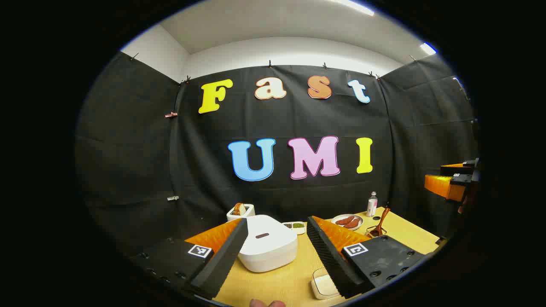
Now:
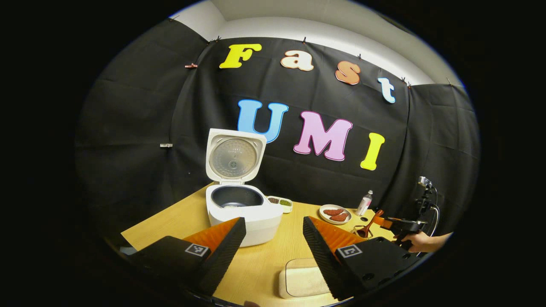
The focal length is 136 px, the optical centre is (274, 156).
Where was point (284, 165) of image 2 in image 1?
[288, 193]
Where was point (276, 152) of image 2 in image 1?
[277, 184]
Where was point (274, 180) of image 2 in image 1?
[284, 209]
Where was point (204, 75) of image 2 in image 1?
[187, 123]
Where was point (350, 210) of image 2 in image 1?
[361, 214]
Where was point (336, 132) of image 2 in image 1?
[325, 150]
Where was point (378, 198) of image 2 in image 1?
[385, 195]
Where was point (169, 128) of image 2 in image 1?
[171, 181]
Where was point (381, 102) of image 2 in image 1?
[358, 105]
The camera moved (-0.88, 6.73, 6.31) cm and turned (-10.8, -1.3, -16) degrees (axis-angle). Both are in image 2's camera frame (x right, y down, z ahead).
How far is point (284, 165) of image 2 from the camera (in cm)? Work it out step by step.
Same point in image 1: (288, 193)
Lens distortion: too large to triangulate
Estimated depth ≈ 87.6 cm
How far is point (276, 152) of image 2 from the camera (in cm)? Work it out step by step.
Same point in image 1: (277, 184)
Lens distortion: small
With the camera's turn undone = (277, 184) rotated by (10.8, 1.3, 16) degrees = (276, 158)
Disparity in y = 158 - 152 = 6 px, too small to triangulate
Estimated depth ≈ 86.9 cm
